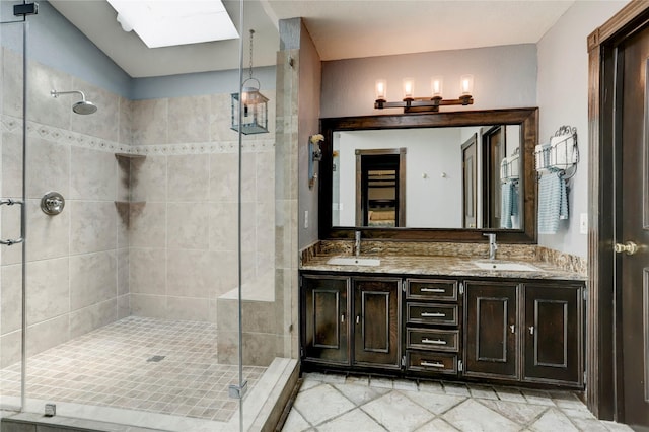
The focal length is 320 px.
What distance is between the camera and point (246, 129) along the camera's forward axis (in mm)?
2393

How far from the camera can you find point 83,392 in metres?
1.76

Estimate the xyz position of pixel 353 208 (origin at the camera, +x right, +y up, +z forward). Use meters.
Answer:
(0.26, 0.07, 2.87)

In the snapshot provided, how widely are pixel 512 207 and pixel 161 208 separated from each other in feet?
9.43

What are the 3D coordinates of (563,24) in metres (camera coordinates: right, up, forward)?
(1.66, 1.33, 2.22)

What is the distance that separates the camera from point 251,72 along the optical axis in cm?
225

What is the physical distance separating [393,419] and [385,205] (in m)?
1.62

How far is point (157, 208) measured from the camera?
2533mm

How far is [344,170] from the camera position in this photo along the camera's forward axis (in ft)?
9.40

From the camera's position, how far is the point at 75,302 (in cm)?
221

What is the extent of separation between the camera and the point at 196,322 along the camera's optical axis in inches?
105

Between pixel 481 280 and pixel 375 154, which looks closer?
pixel 481 280

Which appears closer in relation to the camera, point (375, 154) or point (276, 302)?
point (276, 302)

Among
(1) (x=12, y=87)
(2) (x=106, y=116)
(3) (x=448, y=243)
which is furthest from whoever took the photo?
(3) (x=448, y=243)

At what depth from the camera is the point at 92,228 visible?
2287 mm

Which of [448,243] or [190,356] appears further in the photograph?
[448,243]

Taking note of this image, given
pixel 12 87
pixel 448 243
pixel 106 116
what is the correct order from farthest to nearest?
pixel 448 243
pixel 106 116
pixel 12 87

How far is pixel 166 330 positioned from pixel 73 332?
594 mm

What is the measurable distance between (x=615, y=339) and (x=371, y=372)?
57.2 inches

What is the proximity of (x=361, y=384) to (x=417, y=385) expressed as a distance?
385 mm

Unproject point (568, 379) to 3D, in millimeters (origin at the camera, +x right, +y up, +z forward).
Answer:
(1525, -1024, 1993)

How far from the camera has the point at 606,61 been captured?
1.83 m

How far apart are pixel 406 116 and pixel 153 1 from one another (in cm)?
215
